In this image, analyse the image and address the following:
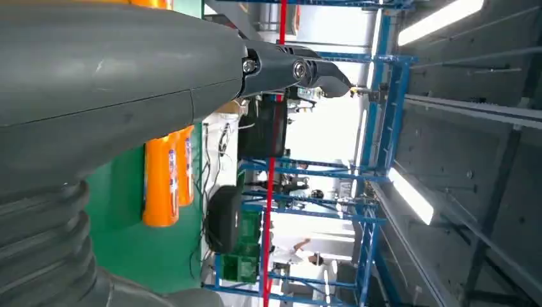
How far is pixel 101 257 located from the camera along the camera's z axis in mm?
526

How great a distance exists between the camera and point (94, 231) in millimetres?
503

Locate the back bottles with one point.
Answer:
(167, 185)
